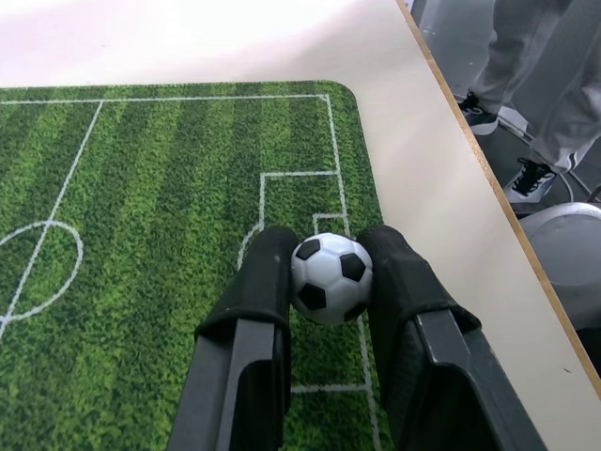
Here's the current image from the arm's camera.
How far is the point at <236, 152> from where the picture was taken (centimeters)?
16.0 centimeters
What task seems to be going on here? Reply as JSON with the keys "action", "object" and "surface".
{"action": "picking up or placing", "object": "small soccer ball", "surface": "mat printed like a soccer field"}
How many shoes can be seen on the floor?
Two shoes can be seen on the floor.
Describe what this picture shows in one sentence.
A black two-fingered gripper holds a small black and white soccer ball over a green mat printed like a soccer field, on a white table with a person's legs visible beyond the edge.
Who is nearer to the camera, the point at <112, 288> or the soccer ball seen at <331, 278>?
The soccer ball seen at <331, 278>
